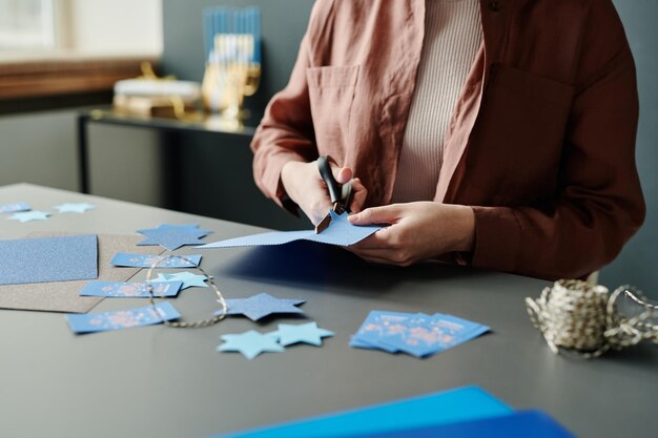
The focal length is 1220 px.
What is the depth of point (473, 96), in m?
1.609
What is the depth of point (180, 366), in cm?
115.0
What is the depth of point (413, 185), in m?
1.696
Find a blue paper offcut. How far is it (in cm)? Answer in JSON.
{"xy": [326, 236], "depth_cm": 139.0}
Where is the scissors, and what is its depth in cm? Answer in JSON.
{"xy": [334, 192], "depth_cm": 152.6}
